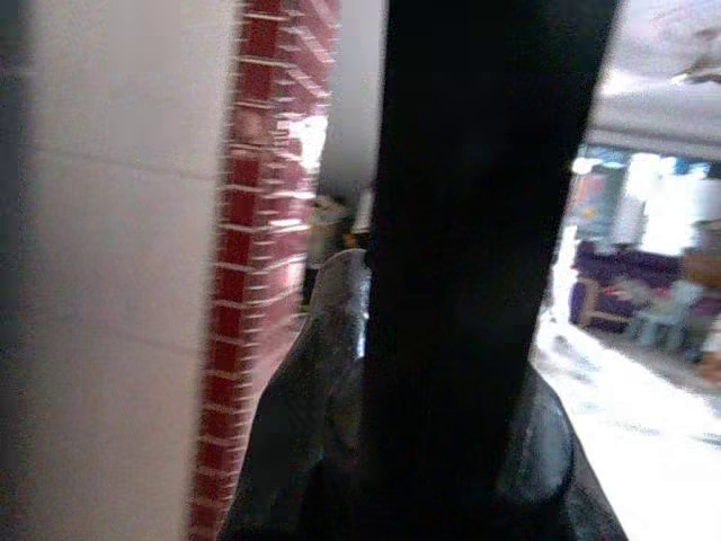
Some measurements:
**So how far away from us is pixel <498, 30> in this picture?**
1.8 inches.

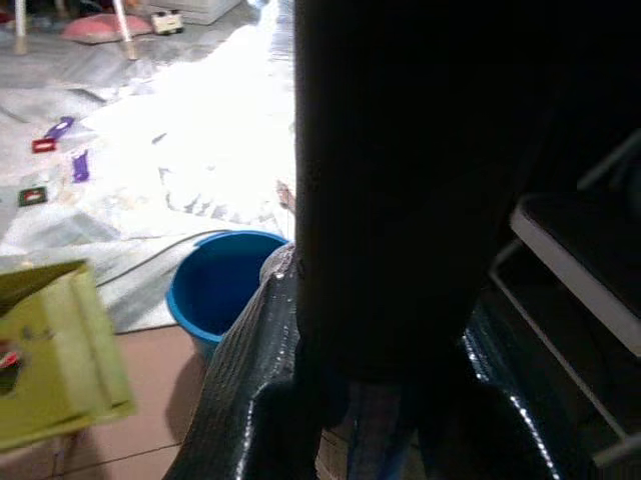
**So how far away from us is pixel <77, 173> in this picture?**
53.2 inches.

